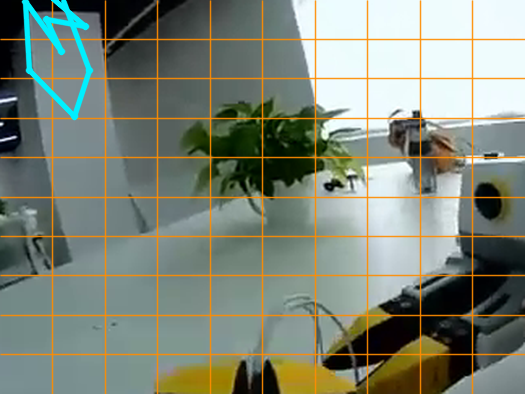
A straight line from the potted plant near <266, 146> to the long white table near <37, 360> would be 2.2 feet long.
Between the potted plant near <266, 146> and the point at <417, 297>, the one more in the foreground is the point at <417, 297>.
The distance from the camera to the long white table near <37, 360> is 1.3 feet.
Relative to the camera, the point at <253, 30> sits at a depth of 8.2 feet.
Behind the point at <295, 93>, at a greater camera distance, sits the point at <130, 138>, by 3.9 feet.
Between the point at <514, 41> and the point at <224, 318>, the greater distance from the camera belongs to the point at <514, 41>.
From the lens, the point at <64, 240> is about 7.7 feet away.
